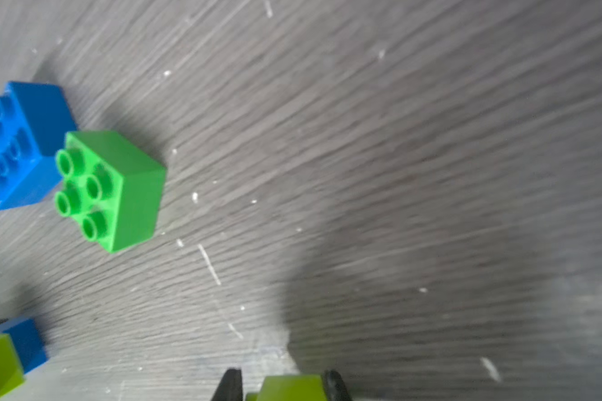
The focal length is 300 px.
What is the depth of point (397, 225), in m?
0.081
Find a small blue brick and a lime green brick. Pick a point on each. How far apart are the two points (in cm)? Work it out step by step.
Small blue brick: pixel (27, 124), depth: about 12.3 cm
Lime green brick: pixel (108, 195), depth: about 10.7 cm
Difference in the image plane: about 5.1 cm
Depth difference = 12.3 - 10.7 = 1.6 cm
Total distance = sqrt(difference in the image plane^2 + depth difference^2) = sqrt(5.1^2 + 1.6^2) = 5.3 cm
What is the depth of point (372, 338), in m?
0.092
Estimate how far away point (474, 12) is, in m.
0.063
